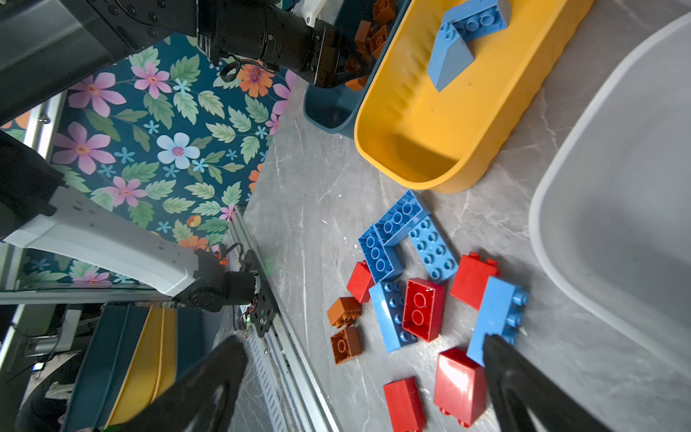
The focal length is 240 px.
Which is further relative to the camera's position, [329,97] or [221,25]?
[329,97]

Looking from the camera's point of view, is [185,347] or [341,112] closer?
[341,112]

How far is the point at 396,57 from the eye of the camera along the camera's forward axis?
0.284 meters

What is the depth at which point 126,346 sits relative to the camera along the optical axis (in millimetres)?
613

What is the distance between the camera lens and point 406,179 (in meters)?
0.238

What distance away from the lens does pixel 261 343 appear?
48.2 cm

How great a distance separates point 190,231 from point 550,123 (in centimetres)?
90.0

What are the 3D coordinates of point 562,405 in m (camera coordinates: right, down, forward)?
(0.052, 0.046, 0.061)

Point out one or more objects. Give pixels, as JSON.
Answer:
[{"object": "thin black cable", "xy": [228, 71]}]

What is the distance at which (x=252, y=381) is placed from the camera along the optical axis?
482 mm

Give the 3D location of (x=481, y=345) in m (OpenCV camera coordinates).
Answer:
(0.098, 0.099, 0.190)

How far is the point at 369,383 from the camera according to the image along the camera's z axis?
11.43 inches

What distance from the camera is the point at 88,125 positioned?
0.550 metres

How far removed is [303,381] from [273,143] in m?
0.535

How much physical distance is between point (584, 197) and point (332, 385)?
0.343 m

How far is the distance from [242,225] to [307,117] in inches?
17.25

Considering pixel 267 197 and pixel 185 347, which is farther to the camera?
pixel 185 347

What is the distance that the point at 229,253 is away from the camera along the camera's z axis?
0.728 meters
